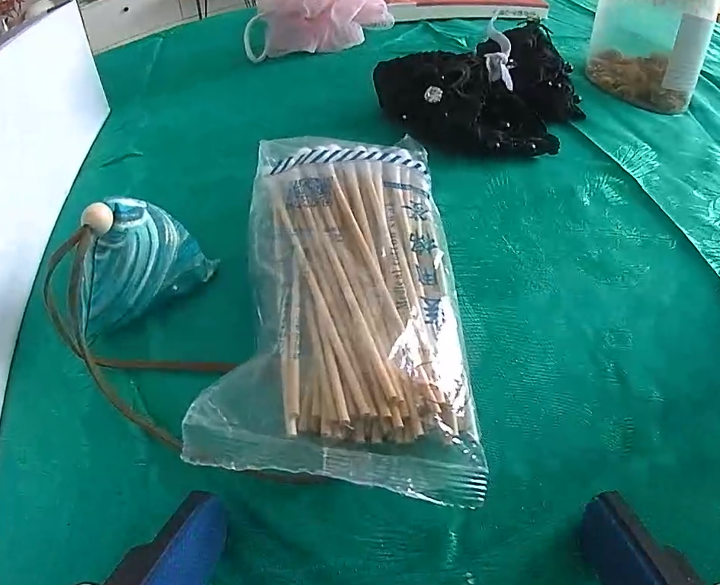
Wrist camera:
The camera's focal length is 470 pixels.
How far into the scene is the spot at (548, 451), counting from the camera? 118 mm.
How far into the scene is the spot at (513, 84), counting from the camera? 226 mm.
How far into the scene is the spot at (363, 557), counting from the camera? 103 mm.
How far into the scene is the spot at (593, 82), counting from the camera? 288 mm.
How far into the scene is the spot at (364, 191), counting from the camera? 159 mm.
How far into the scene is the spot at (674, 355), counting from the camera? 135 mm.
